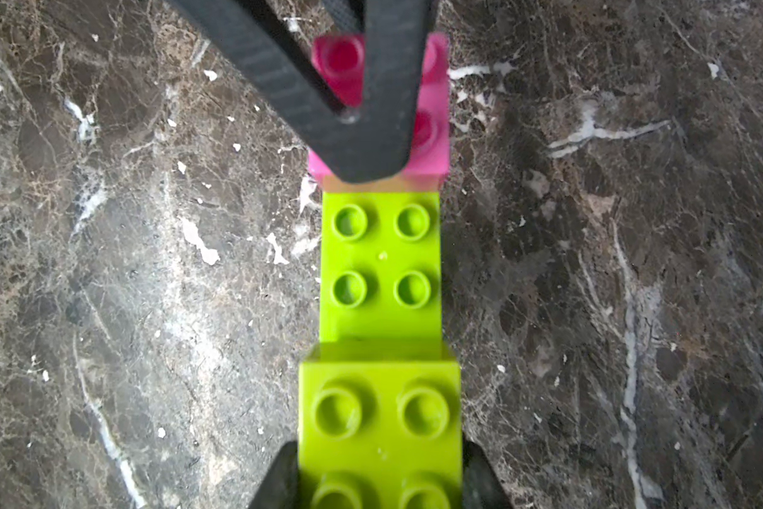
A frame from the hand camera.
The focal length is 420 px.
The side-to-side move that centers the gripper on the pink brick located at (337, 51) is 1.0 cm to the left.
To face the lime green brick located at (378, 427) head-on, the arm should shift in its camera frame up.
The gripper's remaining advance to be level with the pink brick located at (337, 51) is 3.8 cm.
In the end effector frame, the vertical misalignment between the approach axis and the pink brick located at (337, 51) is 7.6 cm up.
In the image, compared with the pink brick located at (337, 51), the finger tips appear lower.
